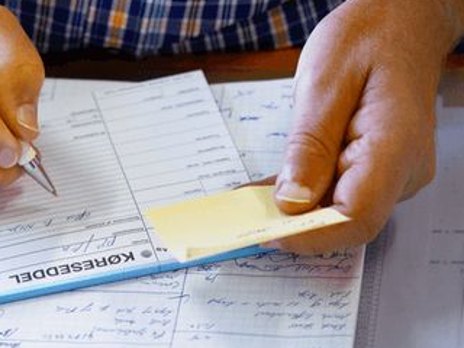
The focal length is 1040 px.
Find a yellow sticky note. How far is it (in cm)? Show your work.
Location: (231, 222)
Endpoints: (155, 229), (347, 216)
Size in pixels = √((347 − 155)² + (229 − 216)²) = 192 px
Real size ≈ 7.4 cm
Distance = focal length × real size / size in pixels = 1040 × 7.4 / 192 = 40.1 cm
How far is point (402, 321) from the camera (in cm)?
40.2
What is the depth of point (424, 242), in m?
0.425
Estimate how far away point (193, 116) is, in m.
0.478
